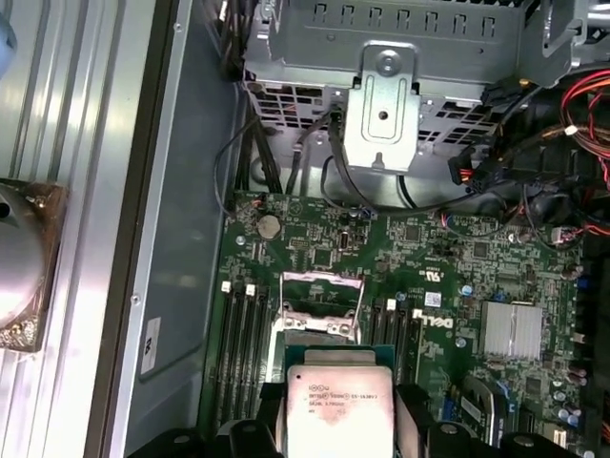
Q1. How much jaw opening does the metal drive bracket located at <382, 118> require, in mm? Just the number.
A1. 47

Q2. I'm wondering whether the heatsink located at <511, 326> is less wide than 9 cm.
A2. Yes

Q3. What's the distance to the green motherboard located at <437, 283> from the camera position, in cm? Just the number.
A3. 31.8

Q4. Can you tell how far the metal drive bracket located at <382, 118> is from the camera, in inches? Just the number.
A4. 9.9

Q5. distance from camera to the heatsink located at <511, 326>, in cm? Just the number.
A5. 30.1

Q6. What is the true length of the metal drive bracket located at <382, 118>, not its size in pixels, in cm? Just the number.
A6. 8.7

